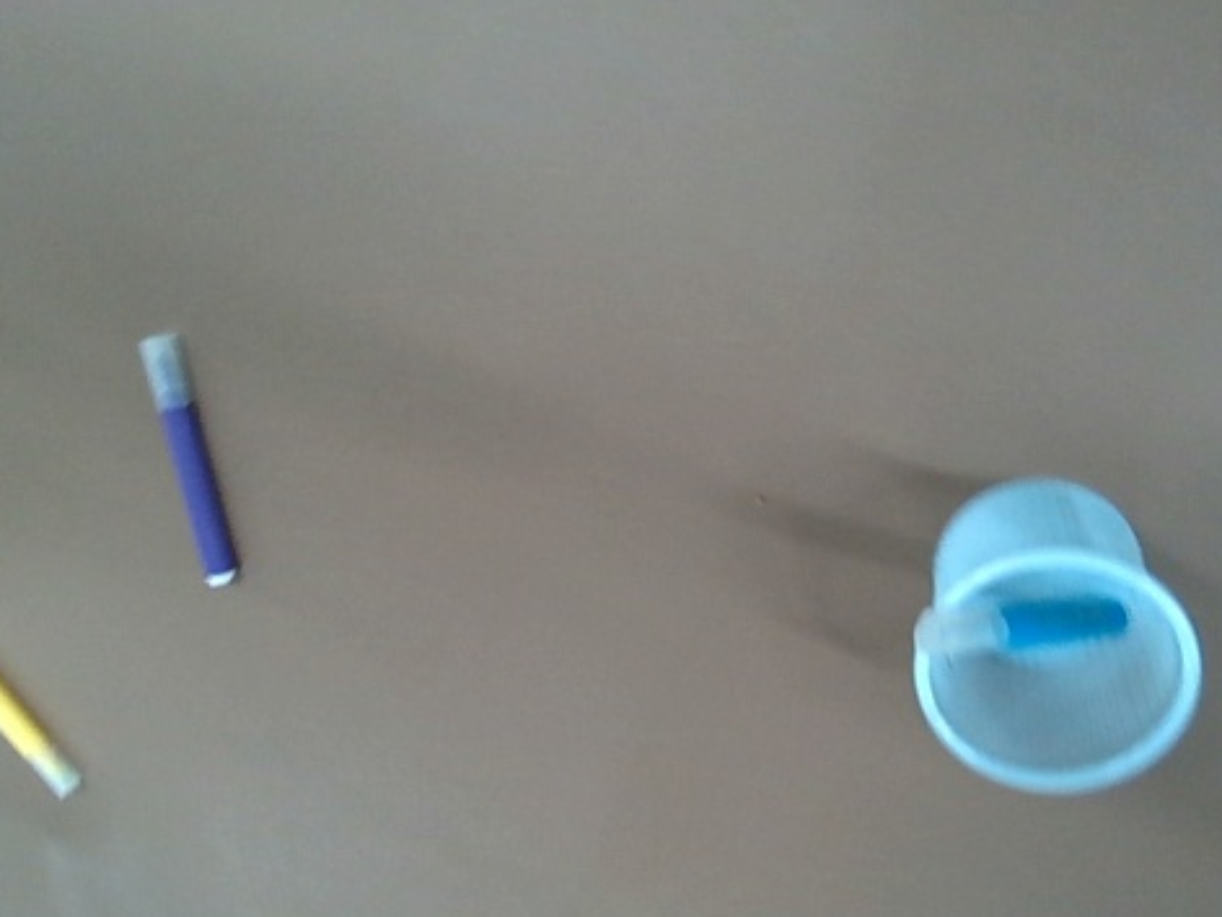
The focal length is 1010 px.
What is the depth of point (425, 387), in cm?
47.2
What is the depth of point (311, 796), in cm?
60.0
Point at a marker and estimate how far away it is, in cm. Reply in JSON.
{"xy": [1060, 622], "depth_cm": 37.6}
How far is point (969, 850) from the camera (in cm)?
48.3
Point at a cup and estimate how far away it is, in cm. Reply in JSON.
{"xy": [1060, 729], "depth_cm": 38.3}
